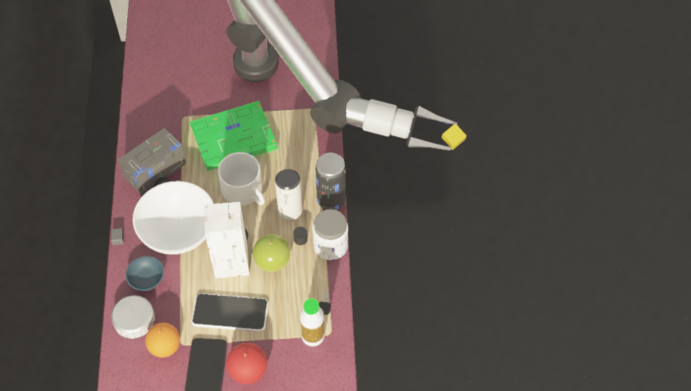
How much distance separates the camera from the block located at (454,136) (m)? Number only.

2.26

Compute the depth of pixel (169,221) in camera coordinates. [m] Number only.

2.26

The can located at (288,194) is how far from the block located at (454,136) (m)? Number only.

0.39

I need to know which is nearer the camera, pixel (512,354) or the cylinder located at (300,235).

cylinder located at (300,235)

